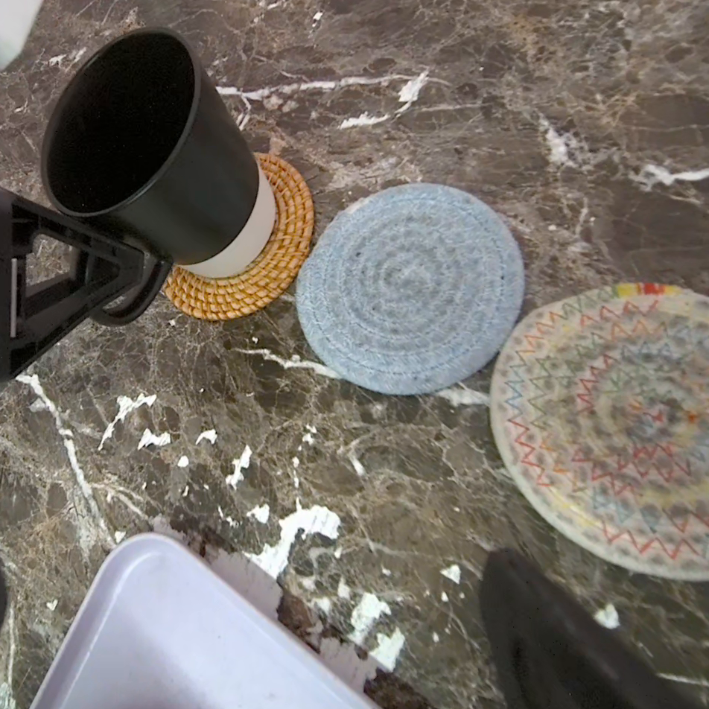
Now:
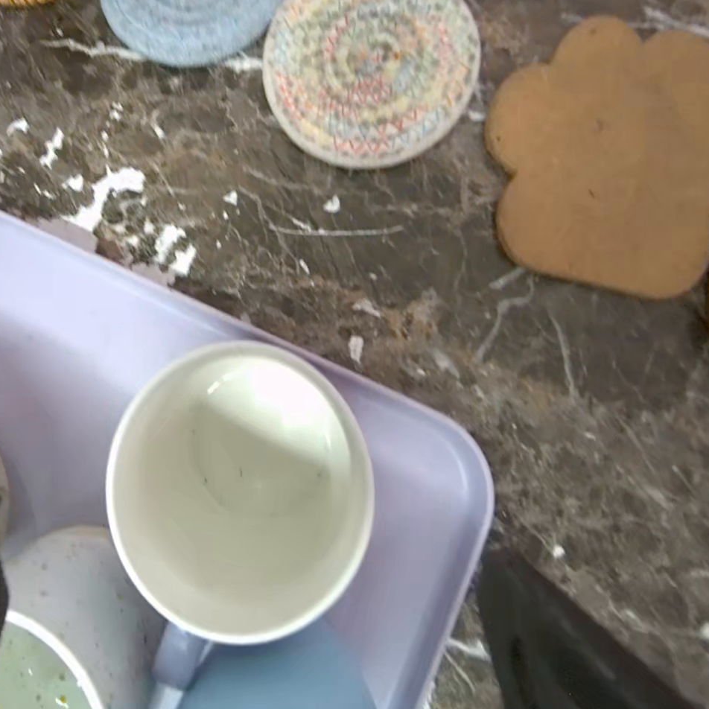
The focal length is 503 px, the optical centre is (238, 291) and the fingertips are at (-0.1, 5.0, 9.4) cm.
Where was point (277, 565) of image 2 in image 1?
out of view
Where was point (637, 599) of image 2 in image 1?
out of view
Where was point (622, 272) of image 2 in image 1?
out of view
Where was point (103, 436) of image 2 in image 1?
out of view
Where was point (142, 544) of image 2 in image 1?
out of view
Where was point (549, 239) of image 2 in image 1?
out of view
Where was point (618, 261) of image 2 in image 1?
out of view
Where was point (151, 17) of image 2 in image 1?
[352, 337]
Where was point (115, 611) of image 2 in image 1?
out of view
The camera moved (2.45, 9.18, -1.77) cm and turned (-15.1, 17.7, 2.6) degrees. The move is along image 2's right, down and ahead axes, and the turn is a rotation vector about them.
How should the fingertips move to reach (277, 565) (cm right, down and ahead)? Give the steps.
Match in image 1: out of view, so can't triangulate
Estimated depth ~ 18.8 cm
Right of the camera ~ 1.5 cm
Down from the camera ~ 9.6 cm
From the fingertips = (right, down, depth) - fingertips = (1.5, 9.6, 18.8) - (-0.1, 5.0, 9.4) = (1.6, 4.6, 9.4) cm
Would closing now pinch that exact spot? no
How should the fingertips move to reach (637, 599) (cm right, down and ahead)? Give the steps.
Match in image 1: out of view, so can't triangulate
Estimated depth ~ 22.0 cm
Right of the camera ~ 17.6 cm
Down from the camera ~ 12.7 cm
From the fingertips = (right, down, depth) - fingertips = (17.6, 12.7, 22.0) - (-0.1, 5.0, 9.4) = (17.7, 7.7, 12.6) cm
Would closing now pinch that exact spot? no
